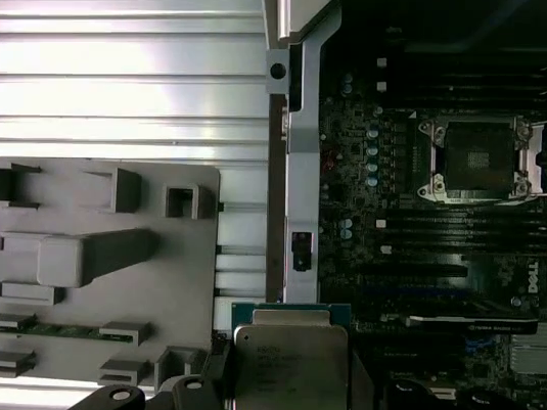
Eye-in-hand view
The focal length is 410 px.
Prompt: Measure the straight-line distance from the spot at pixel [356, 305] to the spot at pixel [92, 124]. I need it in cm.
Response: Roughly 29.5 cm.

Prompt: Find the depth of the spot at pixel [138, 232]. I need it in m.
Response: Roughly 0.353 m.

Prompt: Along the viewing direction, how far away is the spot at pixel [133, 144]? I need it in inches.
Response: Roughly 14.9 in.

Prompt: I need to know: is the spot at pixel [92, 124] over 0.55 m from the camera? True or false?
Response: False.

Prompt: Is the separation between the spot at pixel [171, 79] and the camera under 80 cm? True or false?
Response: True.

